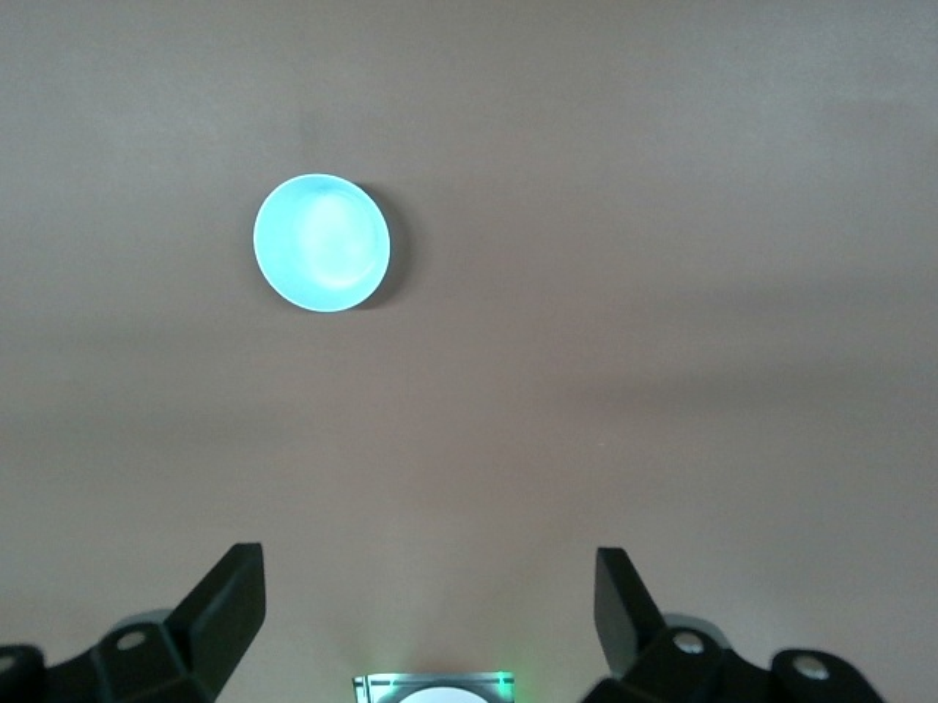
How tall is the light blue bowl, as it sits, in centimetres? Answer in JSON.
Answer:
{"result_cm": 2.6}
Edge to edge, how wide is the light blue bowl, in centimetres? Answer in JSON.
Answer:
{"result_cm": 12.2}
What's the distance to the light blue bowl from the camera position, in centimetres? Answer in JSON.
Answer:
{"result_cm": 53.5}
